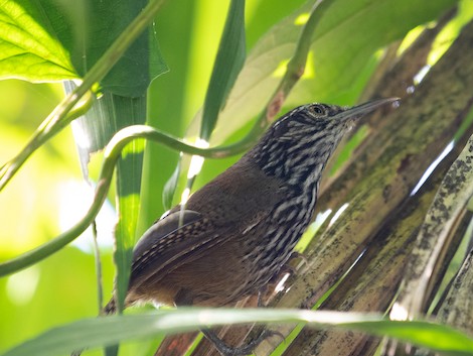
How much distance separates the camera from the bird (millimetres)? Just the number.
384

